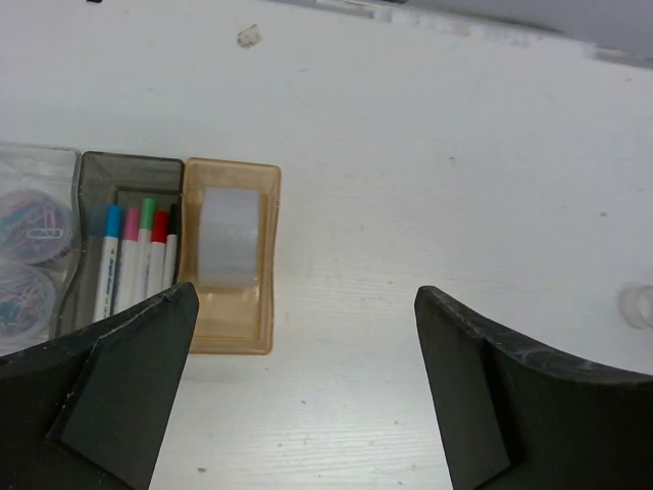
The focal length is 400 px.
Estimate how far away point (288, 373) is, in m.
0.381
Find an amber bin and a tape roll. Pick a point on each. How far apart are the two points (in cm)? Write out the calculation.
Amber bin: at (267, 277), depth ≈ 38.5 cm
Tape roll: at (227, 240), depth ≈ 30.6 cm
Offset across the image ≈ 4.0 cm
Depth offset = 38.5 - 30.6 = 7.9 cm
Distance = sqrt(offset across the image^2 + depth offset^2) = sqrt(4.0^2 + 7.9^2) = 8.9 cm
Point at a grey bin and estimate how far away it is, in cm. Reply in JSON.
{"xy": [131, 163], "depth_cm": 33.2}
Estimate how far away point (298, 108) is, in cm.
43.5
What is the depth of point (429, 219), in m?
0.440
